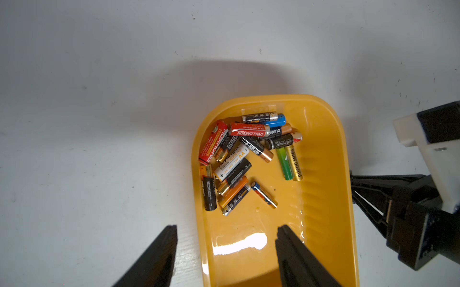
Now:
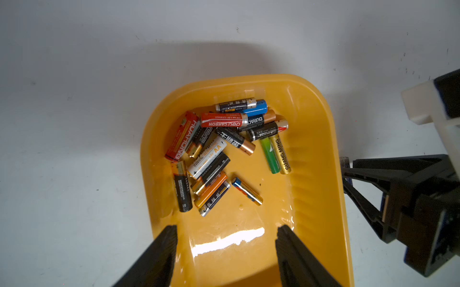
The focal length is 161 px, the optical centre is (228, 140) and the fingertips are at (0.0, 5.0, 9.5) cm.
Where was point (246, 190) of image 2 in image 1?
[263, 194]
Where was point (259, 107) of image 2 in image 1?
[279, 120]
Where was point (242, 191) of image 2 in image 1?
[259, 194]
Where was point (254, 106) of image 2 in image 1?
[275, 119]
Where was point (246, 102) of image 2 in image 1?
[269, 115]
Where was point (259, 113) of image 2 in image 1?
[278, 125]
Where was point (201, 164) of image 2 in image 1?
[227, 168]
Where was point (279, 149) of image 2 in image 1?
[293, 158]
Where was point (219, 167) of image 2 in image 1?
[242, 171]
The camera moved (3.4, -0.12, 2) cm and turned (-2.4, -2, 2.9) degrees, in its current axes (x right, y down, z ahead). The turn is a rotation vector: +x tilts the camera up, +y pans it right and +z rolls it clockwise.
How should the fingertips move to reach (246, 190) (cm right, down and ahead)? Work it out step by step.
Same point in image 1: (263, 194)
Lens distortion: small
Corrected for the turn = (263, 194) rotated by (2.4, 2, -2.9) degrees = (271, 185)
Shift in x = 271 − 246 = 25 px
Pixels from centre = 271 − 228 = 43 px
Depth = (focal length × move right − pixels from centre × move ahead) / shift = (161 × 3.4 − 43 × 2) / 25 = (547.4 − 86) / 25 = 461.4 / 25 = 18.5 cm
Right of the camera ≈ 2.1 cm
Down from the camera ≈ 5.4 cm
From the fingertips = (right, down, depth) − fingertips = (2.1, 5.4, 18.5) − (0.0, 5.0, 9.5) = (2.1, 0.4, 9.0) cm
Is that point where the fingertips would close? no
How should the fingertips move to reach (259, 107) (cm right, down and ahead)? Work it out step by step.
Same point in image 1: (279, 120)
Lens distortion: small
Corrected for the turn = (279, 120) rotated by (2.4, 2, -2.9) degrees = (284, 110)
Shift in x = 284 − 259 = 25 px
Pixels from centre = 284 − 228 = 56 px
Depth = (focal length × move right − pixels from centre × move ahead) / shift = (161 × 3.4 − 56 × 2) / 25 = (547.4 − 112) / 25 = 435.4 / 25 = 17.4 cm
Right of the camera ≈ 3.4 cm
Down from the camera ≈ -3.4 cm
From the fingertips = (right, down, depth) − fingertips = (3.4, -3.4, 17.4) − (0.0, 5.0, 9.5) = (3.4, -8.4, 7.9) cm
Is that point where the fingertips would close? no
